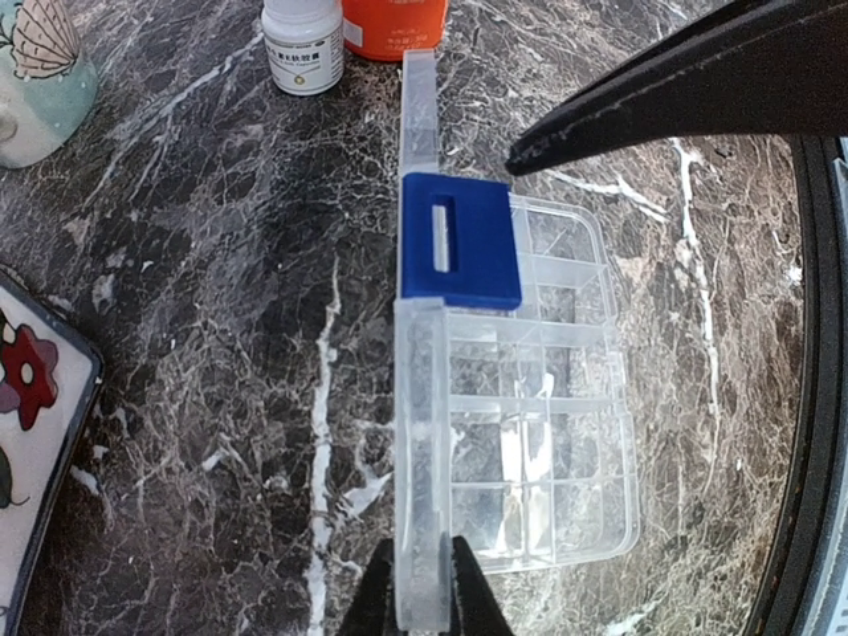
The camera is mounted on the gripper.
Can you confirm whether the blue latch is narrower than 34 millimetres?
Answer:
Yes
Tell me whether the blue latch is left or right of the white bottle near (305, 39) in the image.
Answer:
Right
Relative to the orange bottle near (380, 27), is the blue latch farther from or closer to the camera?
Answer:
Closer
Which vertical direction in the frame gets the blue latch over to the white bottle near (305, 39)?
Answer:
Up
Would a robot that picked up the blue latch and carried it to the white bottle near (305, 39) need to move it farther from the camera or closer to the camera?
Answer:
Farther
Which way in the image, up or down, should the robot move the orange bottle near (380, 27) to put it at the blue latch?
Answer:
Down
